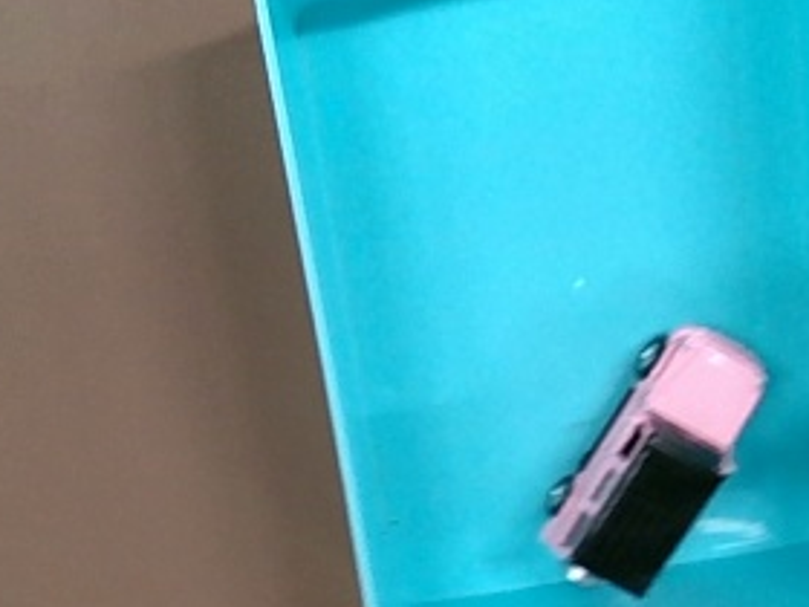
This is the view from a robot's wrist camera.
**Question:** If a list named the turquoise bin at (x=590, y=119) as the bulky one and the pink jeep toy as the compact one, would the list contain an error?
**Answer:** no

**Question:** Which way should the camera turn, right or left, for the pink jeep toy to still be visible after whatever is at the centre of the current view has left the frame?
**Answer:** right

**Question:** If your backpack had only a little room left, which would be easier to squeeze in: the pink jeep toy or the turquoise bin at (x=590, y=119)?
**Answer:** the pink jeep toy

